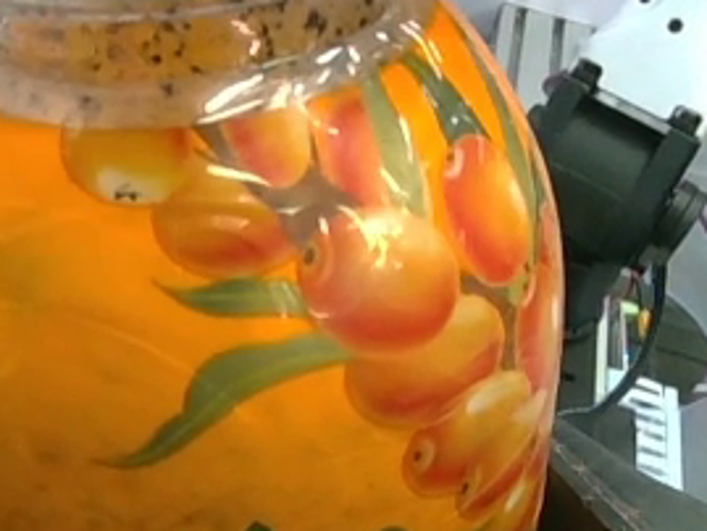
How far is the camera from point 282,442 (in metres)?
0.075

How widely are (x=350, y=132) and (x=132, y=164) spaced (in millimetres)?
16

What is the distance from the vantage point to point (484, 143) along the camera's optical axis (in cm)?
8.3

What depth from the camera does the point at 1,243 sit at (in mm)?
72

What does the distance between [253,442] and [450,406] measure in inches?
0.63

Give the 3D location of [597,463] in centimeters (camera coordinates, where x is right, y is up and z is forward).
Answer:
(2.6, -2.2, 11.4)

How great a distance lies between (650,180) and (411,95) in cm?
39.9

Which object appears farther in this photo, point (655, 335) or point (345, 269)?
point (655, 335)

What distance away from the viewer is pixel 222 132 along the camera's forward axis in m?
0.072

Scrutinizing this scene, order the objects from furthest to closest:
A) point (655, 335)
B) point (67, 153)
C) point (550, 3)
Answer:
point (550, 3) > point (655, 335) > point (67, 153)

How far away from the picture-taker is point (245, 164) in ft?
0.236

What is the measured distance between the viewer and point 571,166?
0.467 metres

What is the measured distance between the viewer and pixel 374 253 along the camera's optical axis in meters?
0.074

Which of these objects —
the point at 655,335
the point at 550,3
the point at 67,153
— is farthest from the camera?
the point at 550,3

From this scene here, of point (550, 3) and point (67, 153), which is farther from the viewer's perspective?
point (550, 3)

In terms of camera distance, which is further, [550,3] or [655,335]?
[550,3]

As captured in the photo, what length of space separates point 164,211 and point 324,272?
12 mm

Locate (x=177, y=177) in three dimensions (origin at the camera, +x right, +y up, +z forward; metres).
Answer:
(-0.012, 0.006, 0.071)

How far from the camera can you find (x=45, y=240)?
72 mm

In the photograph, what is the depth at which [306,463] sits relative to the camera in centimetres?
7.6

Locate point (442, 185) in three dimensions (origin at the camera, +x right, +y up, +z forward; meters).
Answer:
(0.007, 0.006, 0.078)
